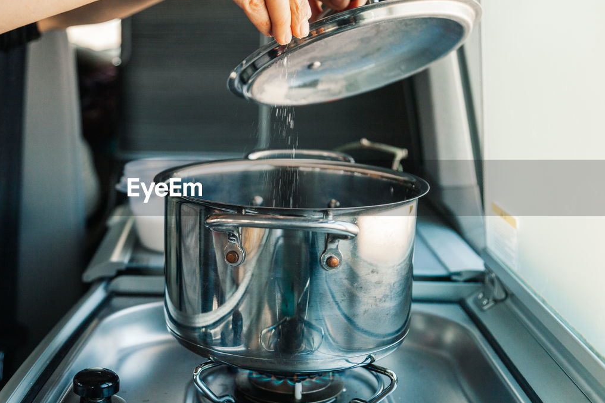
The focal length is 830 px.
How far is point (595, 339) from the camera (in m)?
0.619
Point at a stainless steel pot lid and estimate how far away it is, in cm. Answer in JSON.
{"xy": [357, 49], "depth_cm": 69.4}
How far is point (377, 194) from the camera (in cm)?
71.5
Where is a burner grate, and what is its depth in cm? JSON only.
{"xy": [285, 391], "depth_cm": 67.9}
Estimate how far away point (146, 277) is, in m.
0.858
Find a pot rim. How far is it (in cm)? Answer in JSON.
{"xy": [309, 164], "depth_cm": 75.6}
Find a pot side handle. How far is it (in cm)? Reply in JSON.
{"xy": [281, 224], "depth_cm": 56.0}
